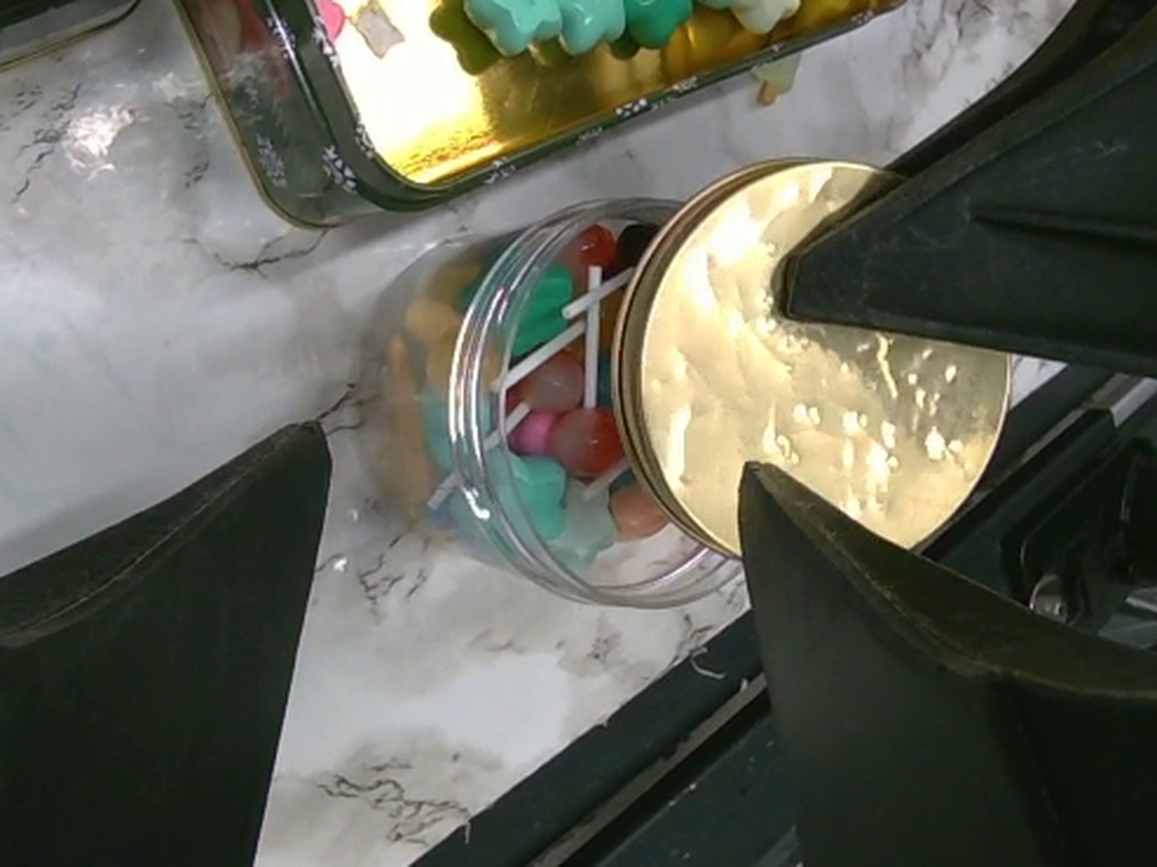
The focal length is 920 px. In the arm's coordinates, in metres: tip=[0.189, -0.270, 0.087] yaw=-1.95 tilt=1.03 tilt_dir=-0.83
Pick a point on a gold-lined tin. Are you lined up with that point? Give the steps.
Gold-lined tin: at (446, 108)
Where the gripper would land if lowered vertically: (435, 473)
Gap right in the picture ≈ 0.022 m
Gap up in the picture ≈ 0.082 m
Picture right, in the arm's axes = (cos(yaw), sin(yaw)) = (cos(-1.95), sin(-1.95)) = (-0.370, -0.929)
Picture up, in the arm's axes = (-sin(yaw), cos(yaw)) = (0.929, -0.370)
Move = gap right × picture right + gap up × picture up = 0.022 × (-0.370, -0.929) + 0.082 × (0.929, -0.370) = (0.068, -0.051) m
Goal = tip + move = (0.189, -0.270) + (0.068, -0.051) = (0.257, -0.321) m
Length of the move = √(0.068² + (-0.051)²) = 0.085 m
Lined up (within 0.02 m)? 0.085 ≥ 0.02, so no
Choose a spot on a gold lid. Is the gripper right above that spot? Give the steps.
Gold lid: at (881, 420)
Where the gripper would land if lowered vertically: (435, 473)
Gap right in the picture ≈ 0.076 m
Gap up in the picture ≈ 0.010 m
Picture right, in the arm's axes = (cos(yaw), sin(yaw)) = (cos(-1.95), sin(-1.95)) = (-0.370, -0.929)
Picture up, in the arm's axes = (-sin(yaw), cos(yaw)) = (0.929, -0.370)
Move = gap right × picture right + gap up × picture up = 0.076 × (-0.370, -0.929) + 0.010 × (0.929, -0.370) = (-0.019, -0.074) m
Goal = tip + move = (0.189, -0.270) + (-0.019, -0.074) = (0.170, -0.344) m
Length of the move = √((-0.019)² + (-0.074)²) = 0.076 m
Lined up (within 0.02 m)? 0.076 ≥ 0.02, so no
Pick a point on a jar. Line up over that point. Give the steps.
Jar: at (488, 326)
Where the gripper would land if lowered vertically: (435, 473)
Gap right in the picture ≈ 0.006 m
Gap up in the picture ≈ 0.027 m
Picture right, in the arm's axes = (cos(yaw), sin(yaw)) = (cos(-1.95), sin(-1.95)) = (-0.370, -0.929)
Picture up, in the arm's axes = (-sin(yaw), cos(yaw)) = (0.929, -0.370)
Move = gap right × picture right + gap up × picture up = 0.006 × (-0.370, -0.929) + 0.027 × (0.929, -0.370) = (0.023, -0.016) m
Goal = tip + move = (0.189, -0.270) + (0.023, -0.016) = (0.212, -0.286) m
Length of the move = √(0.023² + (-0.016)²) = 0.028 m
Lined up already (within 0.02 m)? 0.028 ≥ 0.02, so no
